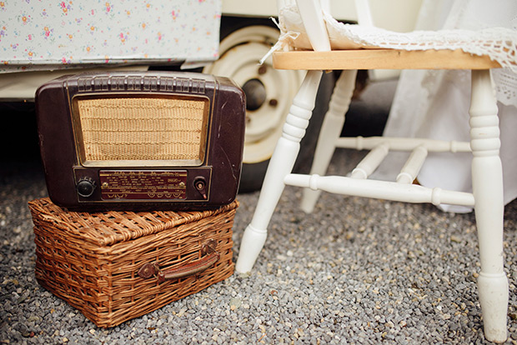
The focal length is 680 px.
(1) Hey, how wide's the chair leg at <489, 205> in centimetres? Reply in plain English.
Solution: Maybe 4.6 centimetres.
(2) For a two-finger grasp, how wide is the chair stretcher rung at <380, 189> in centimetres? Reply in plain English.
Solution: Probably around 3.1 centimetres.
(3) Camera-to-chair leg at <489, 205> range in centimetres? Reply in plain English.
Solution: Roughly 112.9 centimetres from the viewpoint.
(4) I need the length of the chair leg at <489, 205>. Give it in centimetres. Reply in plain English.
Solution: Roughly 44.8 centimetres at its longest.
(5) Longest visible extent of the wicker suitcase at <129, 257> in centimetres? Reply in plain English.
Solution: It measures roughly 33.9 centimetres.
(6) What is the longest dimension of the chair stretcher rung at <380, 189> in centimetres? Reply in plain English.
Solution: Around 34.1 centimetres, longest side.
(7) distance from camera to the chair stretcher rung at <380, 189> in centimetres? Reply in plain English.
Solution: It's 121.7 centimetres away.
